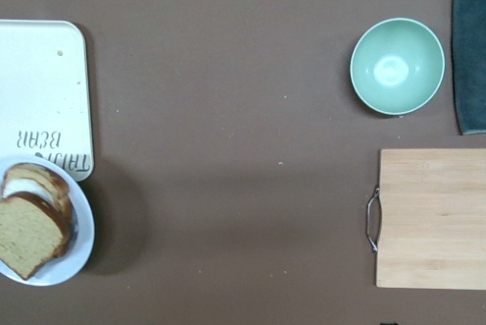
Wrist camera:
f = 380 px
Operator: Which of the two, the green bowl or the plate at [60, 269], is further from the camera?
Robot: plate
Operator: the green bowl broader than 0.21 m
Return a boolean.
Robot: false
Operator: How far are the slice at [23, 230] and the plate at [60, 269] from each other? In meters, please.
Robot: 0.103
